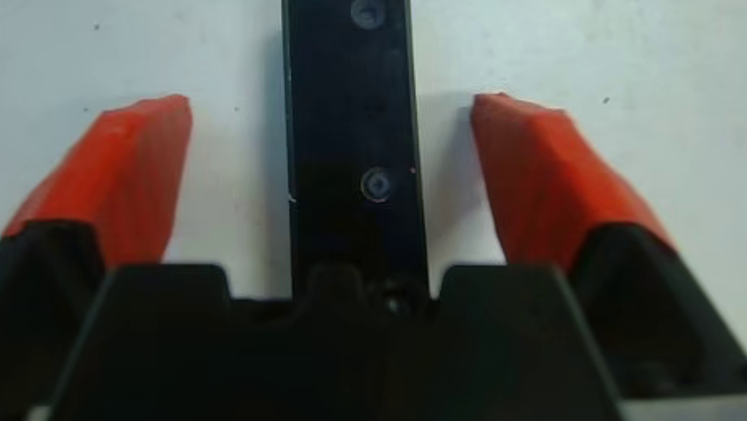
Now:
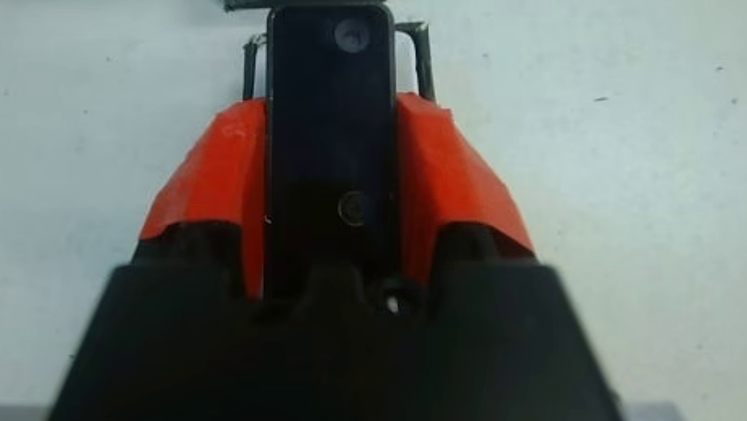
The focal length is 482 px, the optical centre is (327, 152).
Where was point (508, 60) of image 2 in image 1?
out of view
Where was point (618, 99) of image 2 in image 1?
out of view
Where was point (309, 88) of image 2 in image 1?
moved
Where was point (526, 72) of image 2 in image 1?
out of view
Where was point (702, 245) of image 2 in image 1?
out of view
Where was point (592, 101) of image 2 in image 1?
out of view
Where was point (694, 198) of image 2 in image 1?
out of view
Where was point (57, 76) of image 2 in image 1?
out of view
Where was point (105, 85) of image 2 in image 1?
out of view
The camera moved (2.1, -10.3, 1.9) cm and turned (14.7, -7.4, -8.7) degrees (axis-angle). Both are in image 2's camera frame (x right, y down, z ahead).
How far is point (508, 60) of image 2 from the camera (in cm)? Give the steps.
Same point in image 1: out of view, so can't triangulate
Estimated depth ~ 14.6 cm
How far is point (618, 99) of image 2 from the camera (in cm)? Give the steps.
Same point in image 1: out of view, so can't triangulate
Estimated depth ~ 14.0 cm
